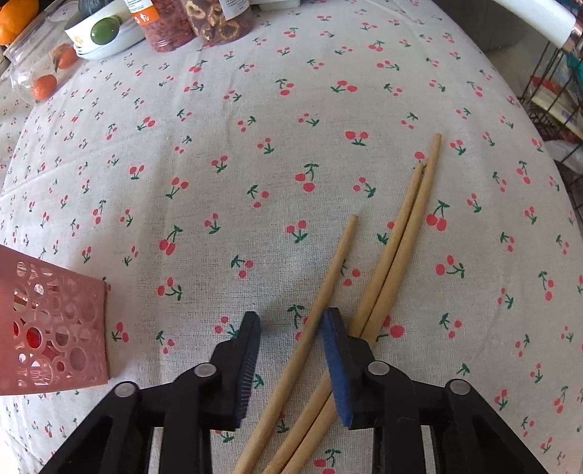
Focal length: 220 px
Prompt: Checking: how far is pixel (283,271) from my camera right now in inches? Format: JSON
Response: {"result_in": 5.3}

Prompt: What's the camera depth reading for pixel (202,61) in inches? Format: JSON
Response: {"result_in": 7.3}

Prompt: depth check: pixel (290,403) vs pixel (203,111), which is farther
Format: JSON
Response: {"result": "pixel (203,111)"}

Prompt: Depth to pixel (250,51), please. Use inches. Format: JSON
Response: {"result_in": 7.2}

Prompt: I want to know how far pixel (212,148) is from the camera. Use inches. Format: JSON
Response: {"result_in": 6.3}

Prompt: Please tell me the depth of pixel (89,371) as seen from the camera. Use inches. Format: JSON
Response: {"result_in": 4.4}

